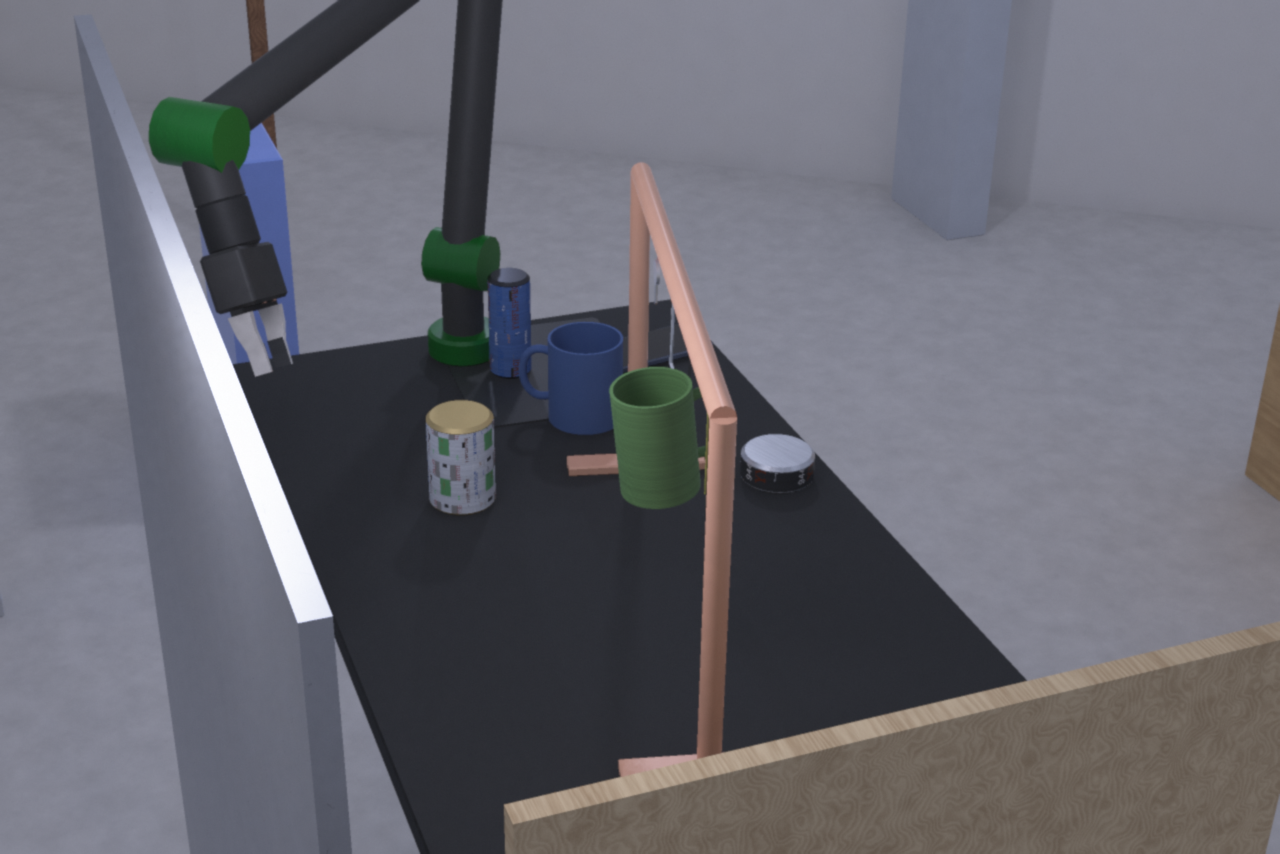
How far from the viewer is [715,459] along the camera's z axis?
145.9 cm

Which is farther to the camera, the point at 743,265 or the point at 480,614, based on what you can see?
the point at 743,265

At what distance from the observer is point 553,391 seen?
2162 mm

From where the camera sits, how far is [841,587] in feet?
6.21

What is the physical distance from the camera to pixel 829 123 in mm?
5224

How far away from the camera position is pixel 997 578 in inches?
136.17

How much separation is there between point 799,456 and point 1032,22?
10.541 ft

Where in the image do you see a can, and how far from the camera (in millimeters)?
(777, 464), 2046 millimeters

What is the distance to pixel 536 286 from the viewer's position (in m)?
4.61

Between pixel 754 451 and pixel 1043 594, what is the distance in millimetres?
1511

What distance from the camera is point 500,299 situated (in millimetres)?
2235

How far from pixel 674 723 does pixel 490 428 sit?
44.3 cm

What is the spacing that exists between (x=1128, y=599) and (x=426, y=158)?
277.2 cm

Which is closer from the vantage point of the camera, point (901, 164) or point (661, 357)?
point (661, 357)

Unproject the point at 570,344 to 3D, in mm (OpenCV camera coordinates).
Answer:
(-85, -100, 2200)

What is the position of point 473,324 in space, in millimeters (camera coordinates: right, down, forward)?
(-213, -131, 2312)

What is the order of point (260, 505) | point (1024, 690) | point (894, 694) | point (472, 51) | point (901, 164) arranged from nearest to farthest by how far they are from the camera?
point (260, 505) < point (1024, 690) < point (894, 694) < point (472, 51) < point (901, 164)

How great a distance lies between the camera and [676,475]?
64.32 inches
